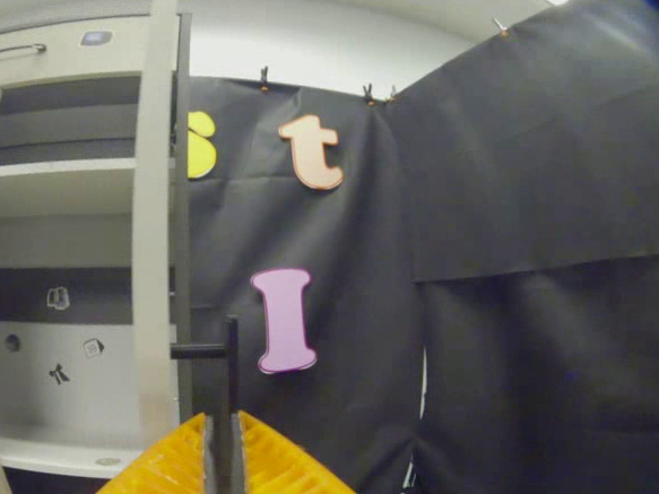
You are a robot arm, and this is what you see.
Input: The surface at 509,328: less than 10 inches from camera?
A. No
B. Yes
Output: A. No
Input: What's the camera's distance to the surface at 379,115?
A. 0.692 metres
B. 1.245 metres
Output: B. 1.245 metres
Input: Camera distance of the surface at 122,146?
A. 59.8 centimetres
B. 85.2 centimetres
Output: A. 59.8 centimetres
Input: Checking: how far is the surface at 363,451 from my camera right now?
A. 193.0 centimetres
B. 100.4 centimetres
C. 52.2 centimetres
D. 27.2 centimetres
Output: B. 100.4 centimetres
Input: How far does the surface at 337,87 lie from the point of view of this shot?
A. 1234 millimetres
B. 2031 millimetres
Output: A. 1234 millimetres
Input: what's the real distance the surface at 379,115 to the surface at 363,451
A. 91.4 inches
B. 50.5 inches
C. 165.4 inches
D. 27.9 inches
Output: B. 50.5 inches
